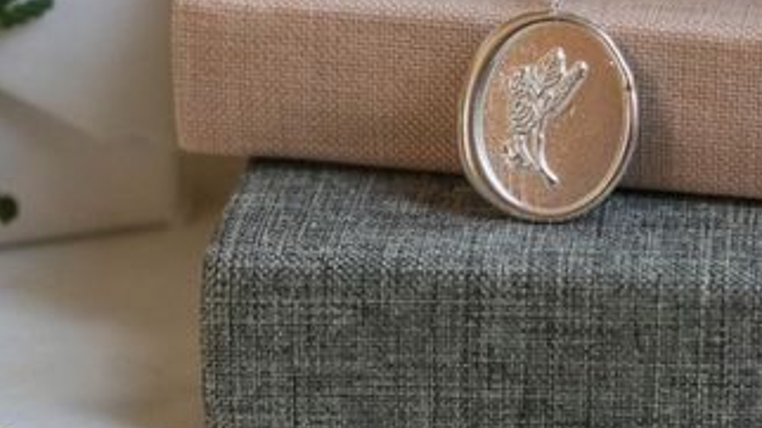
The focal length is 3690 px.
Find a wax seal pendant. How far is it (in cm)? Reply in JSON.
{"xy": [547, 117], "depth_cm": 39.3}
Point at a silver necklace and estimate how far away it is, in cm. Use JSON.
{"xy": [554, 50], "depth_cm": 39.3}
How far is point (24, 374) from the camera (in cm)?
40.8
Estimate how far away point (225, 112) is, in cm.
40.7
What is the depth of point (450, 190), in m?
0.403
